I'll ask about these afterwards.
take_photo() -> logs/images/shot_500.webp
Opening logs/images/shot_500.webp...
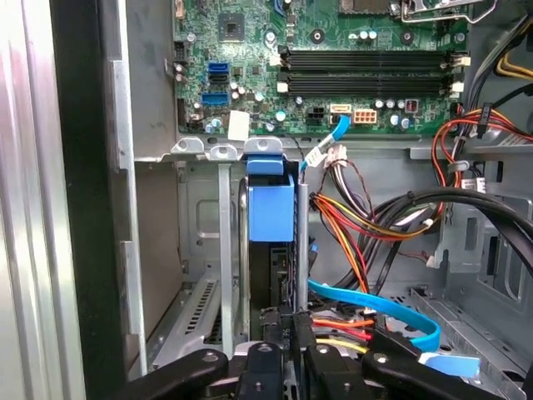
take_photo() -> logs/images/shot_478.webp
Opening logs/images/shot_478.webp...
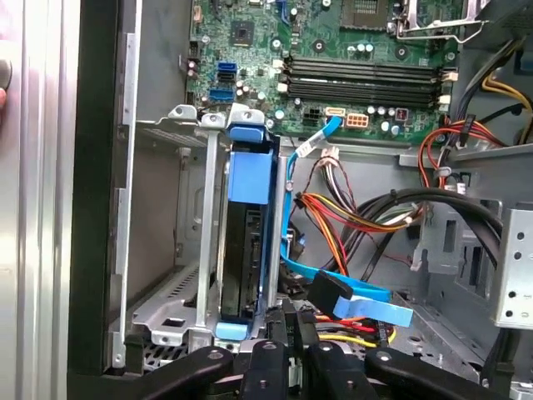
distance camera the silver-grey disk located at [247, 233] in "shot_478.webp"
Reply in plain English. Somewhere near 7.1 inches.
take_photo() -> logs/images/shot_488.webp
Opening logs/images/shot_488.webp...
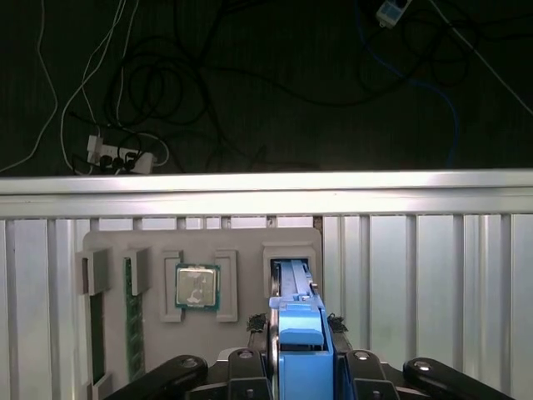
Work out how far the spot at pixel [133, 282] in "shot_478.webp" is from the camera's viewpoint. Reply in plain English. It's 8.7 inches away.
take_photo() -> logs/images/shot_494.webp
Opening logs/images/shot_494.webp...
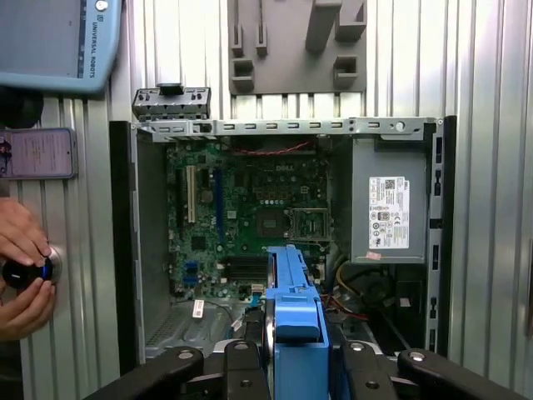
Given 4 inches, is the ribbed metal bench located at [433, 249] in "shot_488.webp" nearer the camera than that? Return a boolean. False
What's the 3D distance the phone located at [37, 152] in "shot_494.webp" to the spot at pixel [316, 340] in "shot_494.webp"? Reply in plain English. roughly 22.2 inches
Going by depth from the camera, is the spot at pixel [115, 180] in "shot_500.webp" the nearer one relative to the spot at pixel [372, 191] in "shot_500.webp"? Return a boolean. True
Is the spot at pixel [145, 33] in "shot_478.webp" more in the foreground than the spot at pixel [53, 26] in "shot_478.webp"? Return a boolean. True
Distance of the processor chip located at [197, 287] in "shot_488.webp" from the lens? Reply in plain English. That's 10.6 inches.
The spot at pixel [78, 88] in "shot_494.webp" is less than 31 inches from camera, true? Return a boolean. True
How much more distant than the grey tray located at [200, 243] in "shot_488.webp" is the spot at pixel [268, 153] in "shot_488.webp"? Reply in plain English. Roughly 32.3 inches.
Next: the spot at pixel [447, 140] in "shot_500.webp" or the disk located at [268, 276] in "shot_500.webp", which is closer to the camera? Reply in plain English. The disk located at [268, 276] in "shot_500.webp", by the look of it.
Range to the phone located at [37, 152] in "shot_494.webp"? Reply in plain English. The camera is 20.4 inches from the phone located at [37, 152] in "shot_494.webp".
